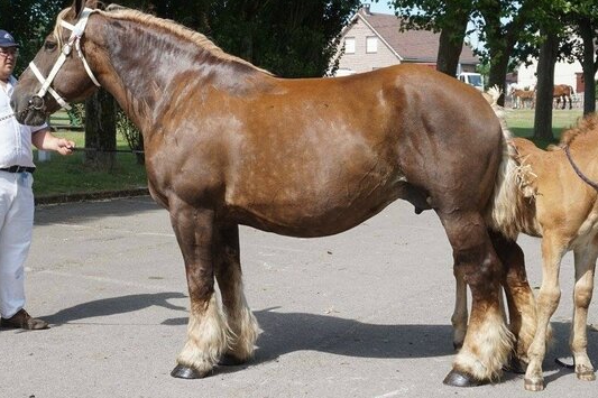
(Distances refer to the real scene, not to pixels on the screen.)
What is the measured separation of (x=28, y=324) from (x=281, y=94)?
108 inches

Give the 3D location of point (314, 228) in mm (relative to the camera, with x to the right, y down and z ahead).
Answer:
(94, 175, 5600)

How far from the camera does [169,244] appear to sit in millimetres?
10763

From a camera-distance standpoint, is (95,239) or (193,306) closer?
(193,306)

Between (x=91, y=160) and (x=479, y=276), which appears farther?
(x=91, y=160)

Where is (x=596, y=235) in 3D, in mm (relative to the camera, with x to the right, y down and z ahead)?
(1816, 226, 5719)

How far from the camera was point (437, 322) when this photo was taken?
716 cm

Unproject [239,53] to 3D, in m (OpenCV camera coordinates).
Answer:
(-1.23, -3.01, 19.21)

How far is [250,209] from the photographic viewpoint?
18.4 feet

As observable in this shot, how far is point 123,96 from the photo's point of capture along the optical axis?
603 cm

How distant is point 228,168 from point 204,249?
52cm

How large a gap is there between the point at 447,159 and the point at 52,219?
8.61 meters

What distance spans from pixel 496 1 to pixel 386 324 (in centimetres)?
1841

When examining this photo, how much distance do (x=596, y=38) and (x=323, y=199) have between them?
107ft

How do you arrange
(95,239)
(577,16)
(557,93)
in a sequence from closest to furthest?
(95,239)
(577,16)
(557,93)

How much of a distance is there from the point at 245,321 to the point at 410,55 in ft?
227

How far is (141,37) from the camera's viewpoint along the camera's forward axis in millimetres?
5948

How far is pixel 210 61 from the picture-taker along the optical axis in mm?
5846

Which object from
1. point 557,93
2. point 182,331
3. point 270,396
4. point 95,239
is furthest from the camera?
point 557,93

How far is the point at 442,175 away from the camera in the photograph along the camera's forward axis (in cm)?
536

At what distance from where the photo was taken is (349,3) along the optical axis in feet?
73.5

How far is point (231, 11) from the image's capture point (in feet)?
61.4

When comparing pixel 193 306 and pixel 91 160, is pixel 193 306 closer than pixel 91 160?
Yes
